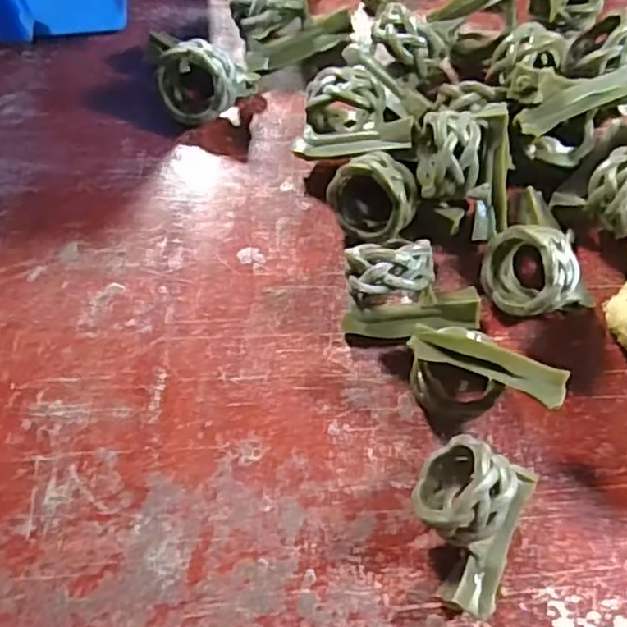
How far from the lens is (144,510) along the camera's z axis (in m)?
0.17

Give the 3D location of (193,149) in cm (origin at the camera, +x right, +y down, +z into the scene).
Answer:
(-3.9, -5.4, 21.2)

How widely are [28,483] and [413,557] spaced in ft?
0.34

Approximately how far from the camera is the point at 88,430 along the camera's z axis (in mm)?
178

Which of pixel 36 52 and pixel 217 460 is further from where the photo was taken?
pixel 36 52

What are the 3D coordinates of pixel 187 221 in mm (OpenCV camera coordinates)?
(-39, -29, 202)

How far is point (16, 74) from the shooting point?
225mm

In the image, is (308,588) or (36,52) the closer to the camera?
(308,588)

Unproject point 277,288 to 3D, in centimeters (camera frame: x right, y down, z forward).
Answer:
(-1.1, -0.7, 19.2)

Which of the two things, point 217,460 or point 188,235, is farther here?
point 188,235

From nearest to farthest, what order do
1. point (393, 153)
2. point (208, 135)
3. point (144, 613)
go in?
point (144, 613) < point (393, 153) < point (208, 135)

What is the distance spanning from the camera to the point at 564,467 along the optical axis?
173mm

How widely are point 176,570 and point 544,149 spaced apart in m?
0.16

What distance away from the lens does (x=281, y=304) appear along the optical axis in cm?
19.1

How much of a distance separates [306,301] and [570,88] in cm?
9.8

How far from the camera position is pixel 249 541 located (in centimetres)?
16.7

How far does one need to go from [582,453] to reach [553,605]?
0.129 feet

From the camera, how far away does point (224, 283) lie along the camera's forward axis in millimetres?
194

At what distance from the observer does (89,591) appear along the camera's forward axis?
163 millimetres

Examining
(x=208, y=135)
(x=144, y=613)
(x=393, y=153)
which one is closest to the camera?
(x=144, y=613)

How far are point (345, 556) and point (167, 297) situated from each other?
0.292 ft

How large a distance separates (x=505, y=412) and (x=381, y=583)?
5.6 cm

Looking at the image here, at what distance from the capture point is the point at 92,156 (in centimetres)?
21.2
